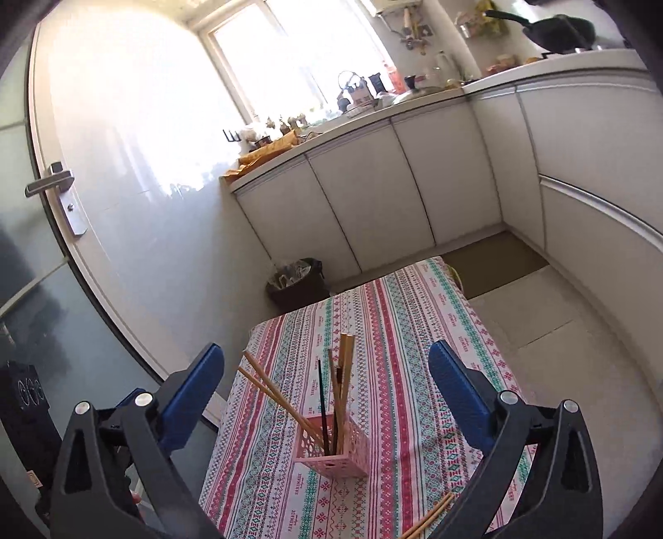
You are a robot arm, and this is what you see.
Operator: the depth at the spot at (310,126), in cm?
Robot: 147.4 centimetres
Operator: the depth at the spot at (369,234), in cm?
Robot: 118.8 centimetres
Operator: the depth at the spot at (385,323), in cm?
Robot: 56.7 centimetres
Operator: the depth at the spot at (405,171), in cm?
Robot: 102.2 centimetres
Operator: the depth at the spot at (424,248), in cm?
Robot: 120.2 centimetres
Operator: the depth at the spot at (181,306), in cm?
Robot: 66.7 centimetres
